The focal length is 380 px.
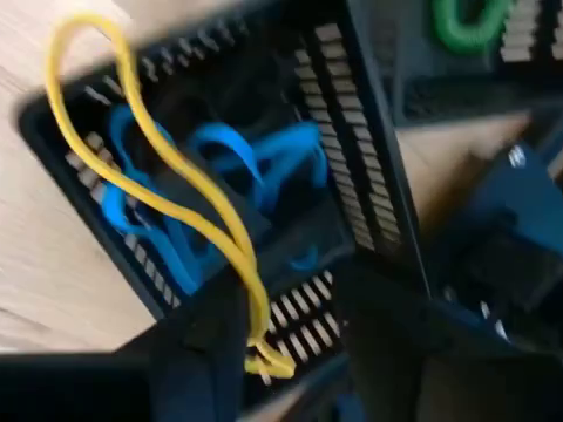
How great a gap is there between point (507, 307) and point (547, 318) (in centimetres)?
2.0

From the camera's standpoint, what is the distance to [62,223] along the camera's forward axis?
0.543 ft

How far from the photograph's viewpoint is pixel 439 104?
0.552 ft

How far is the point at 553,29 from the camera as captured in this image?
0.619 ft

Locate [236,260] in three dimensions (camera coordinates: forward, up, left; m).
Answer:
(0.092, -0.012, 0.011)

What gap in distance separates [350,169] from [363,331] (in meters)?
0.107

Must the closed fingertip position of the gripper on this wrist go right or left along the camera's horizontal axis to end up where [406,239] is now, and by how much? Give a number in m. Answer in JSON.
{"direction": "right", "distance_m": 0.052}

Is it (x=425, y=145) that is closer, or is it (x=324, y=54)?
(x=324, y=54)

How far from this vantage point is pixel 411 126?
0.150m

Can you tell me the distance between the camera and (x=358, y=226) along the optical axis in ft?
0.672

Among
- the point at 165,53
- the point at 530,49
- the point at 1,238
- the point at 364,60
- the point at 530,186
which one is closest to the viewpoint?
the point at 165,53

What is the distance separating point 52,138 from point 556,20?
22.4 cm

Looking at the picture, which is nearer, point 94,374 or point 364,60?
point 94,374

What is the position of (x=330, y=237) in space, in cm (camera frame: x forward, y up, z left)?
(21.5, -1.5, -2.7)

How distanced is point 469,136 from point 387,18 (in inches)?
3.58

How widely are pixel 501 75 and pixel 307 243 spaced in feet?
0.456

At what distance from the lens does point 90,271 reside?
0.581ft

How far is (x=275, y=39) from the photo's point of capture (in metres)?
0.155

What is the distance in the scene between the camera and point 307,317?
202mm

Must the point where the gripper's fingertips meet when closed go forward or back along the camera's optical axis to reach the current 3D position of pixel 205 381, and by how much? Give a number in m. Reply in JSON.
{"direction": "back", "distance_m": 0.057}

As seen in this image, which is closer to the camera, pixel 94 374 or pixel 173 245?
pixel 94 374

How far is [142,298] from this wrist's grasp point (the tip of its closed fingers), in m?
0.061

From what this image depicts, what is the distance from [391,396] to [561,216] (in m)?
0.235

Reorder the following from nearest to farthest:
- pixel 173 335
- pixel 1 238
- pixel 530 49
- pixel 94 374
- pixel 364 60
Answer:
pixel 94 374 < pixel 173 335 < pixel 364 60 < pixel 1 238 < pixel 530 49

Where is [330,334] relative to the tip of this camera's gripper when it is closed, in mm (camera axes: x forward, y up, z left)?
(83, -44, -20)

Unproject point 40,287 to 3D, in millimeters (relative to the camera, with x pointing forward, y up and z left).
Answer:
(171, -36, 113)

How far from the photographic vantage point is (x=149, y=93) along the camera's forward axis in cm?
14.1
